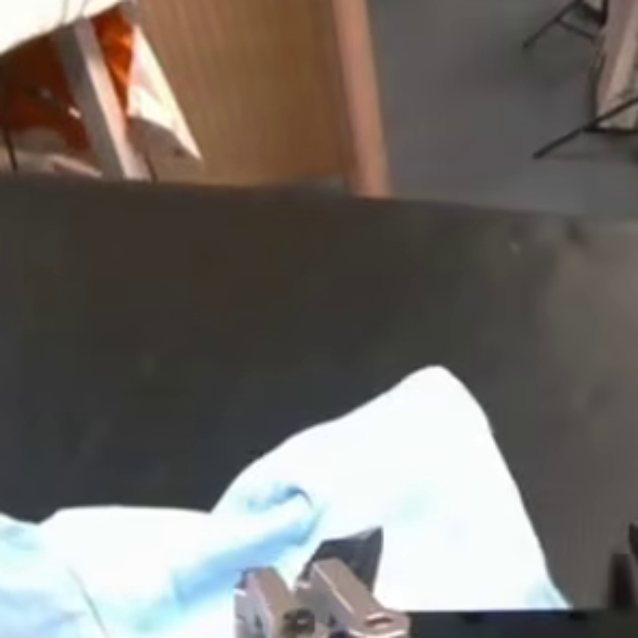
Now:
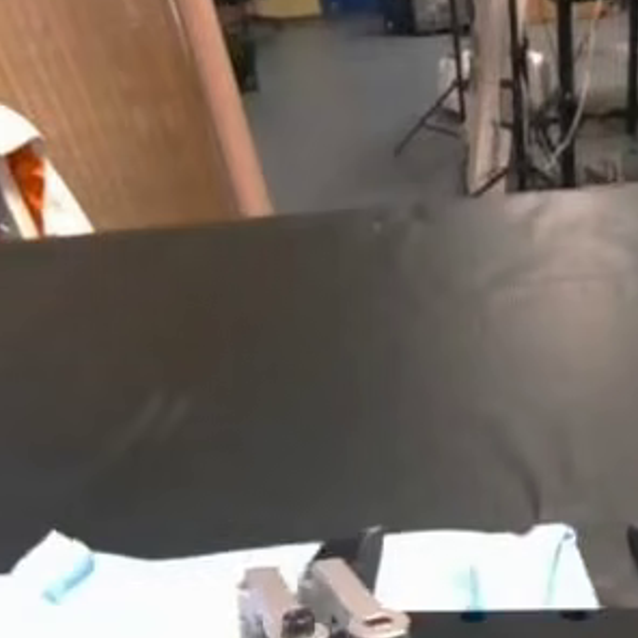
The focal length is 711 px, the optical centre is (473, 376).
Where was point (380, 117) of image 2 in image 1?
[512, 4]
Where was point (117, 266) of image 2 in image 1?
[157, 248]
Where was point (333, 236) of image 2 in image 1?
[452, 255]
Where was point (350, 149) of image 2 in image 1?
[474, 38]
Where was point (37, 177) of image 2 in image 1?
[125, 47]
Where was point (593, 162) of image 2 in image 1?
out of view
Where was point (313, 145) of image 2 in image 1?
[436, 27]
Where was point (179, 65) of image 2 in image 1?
out of view
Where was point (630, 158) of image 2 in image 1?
out of view
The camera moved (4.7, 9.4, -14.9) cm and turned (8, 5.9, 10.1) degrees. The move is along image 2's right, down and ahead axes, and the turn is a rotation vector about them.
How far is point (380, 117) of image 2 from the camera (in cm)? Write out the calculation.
In image 1: (512, 4)
Lens distortion: small
Corrected for the turn = (512, 4) rotated by (-8, -5.9, -10.1) degrees = (385, 126)
Parallax in y = 126 − 117 = 9 px, too small to triangulate
Estimated depth ≈ 370.1 cm
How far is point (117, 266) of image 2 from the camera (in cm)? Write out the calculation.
In image 1: (157, 248)
Lens distortion: small
Corrected for the turn = (157, 248) rotated by (-8, -5.9, -10.1) degrees = (59, 410)
Parallax in y = 410 − 266 = 144 px
Pixels from centre = 410 − 376 = 34 px
Depth = (focal length × move down − pixels from centre × move ahead) ÷ parallax = (711 × 9.4 − 34 × (-14.9)) ÷ 144 = (6683.4 − (-506.6)) ÷ 144 = 7190 ÷ 144 = 49.9 cm
